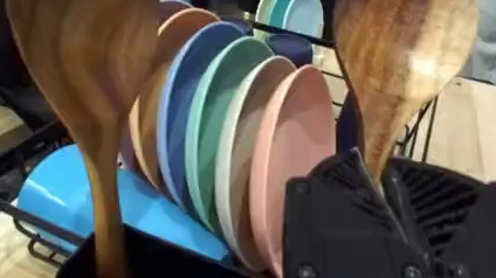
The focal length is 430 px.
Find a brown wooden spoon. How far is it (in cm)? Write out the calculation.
Location: (401, 30)
Endpoints: (335, 17), (442, 90)
Size in the image = √((442 − 335)² + (90 − 17)²) = 130 px
Physical size ≈ 6.3 cm
Distance from the camera = focal length × physical size / size in the image = 430 × 6.3 / 130 = 20.8 cm
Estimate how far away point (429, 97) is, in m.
0.208
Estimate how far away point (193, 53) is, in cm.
32.1
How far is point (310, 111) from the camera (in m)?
0.394
